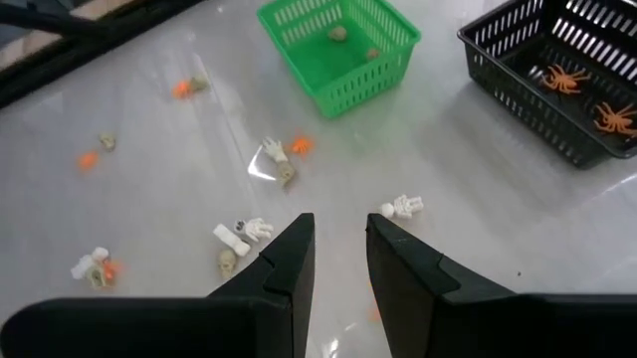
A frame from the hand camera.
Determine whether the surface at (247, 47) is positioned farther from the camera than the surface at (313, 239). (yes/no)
yes
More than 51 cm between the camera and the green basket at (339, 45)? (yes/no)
no
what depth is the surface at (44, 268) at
I'd estimate 32.9 cm.
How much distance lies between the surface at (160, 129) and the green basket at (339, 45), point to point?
Roughly 23.4 cm in a straight line.
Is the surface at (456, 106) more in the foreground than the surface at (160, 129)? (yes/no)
yes
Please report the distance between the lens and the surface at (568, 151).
24.3 cm or so.
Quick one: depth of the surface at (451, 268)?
Close to 6.9 cm.
